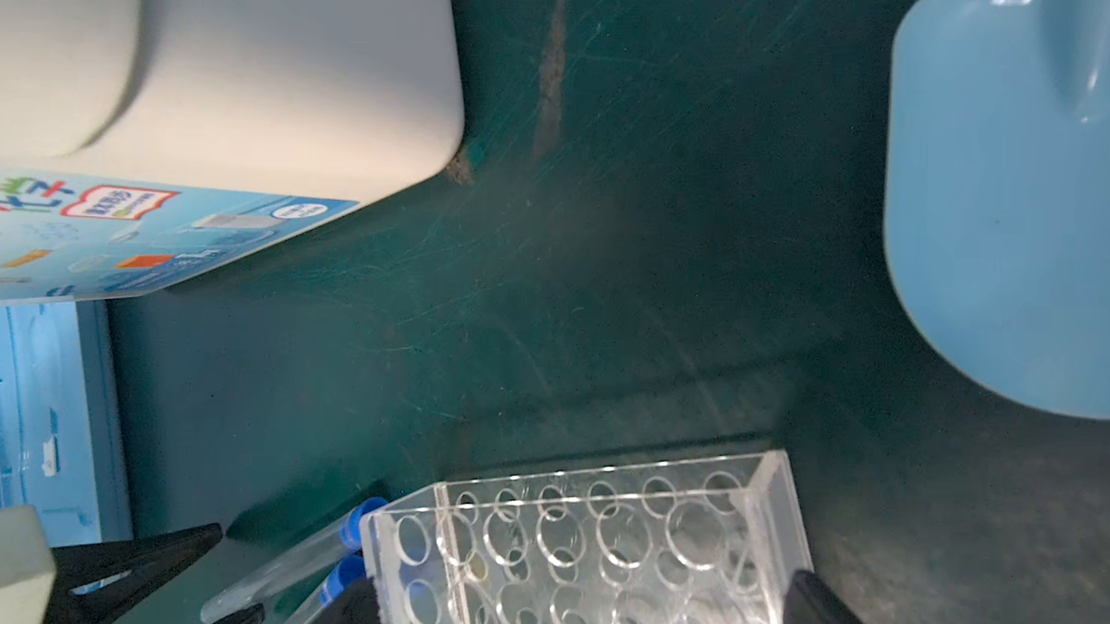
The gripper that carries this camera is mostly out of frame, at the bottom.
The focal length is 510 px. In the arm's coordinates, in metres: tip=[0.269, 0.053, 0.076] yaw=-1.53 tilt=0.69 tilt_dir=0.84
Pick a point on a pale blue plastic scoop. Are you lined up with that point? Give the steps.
Pale blue plastic scoop: at (1088, 202)
Spot straight below the gripper: (680, 487)
Offset right in the picture ≈ 0.088 m
Offset up in the picture ≈ 0.070 m
Picture right, in the arm's axes = (cos(yaw), sin(yaw)) = (cos(-1.53), sin(-1.53)) = (0.041, -0.999)
Picture up, in the arm's axes = (-sin(yaw), cos(yaw)) = (0.999, 0.041)
Move = offset right × picture right + offset up × picture up = 0.088 × (0.041, -0.999) + 0.070 × (0.999, 0.041) = (0.074, -0.085) m
New position = tip + move = (0.269, 0.053) + (0.074, -0.085) = (0.343, -0.032) m
Length of the move = √(0.074² + (-0.085)²) = 0.113 m
Lined up (within 0.02 m)? 0.113 ≥ 0.02, so no
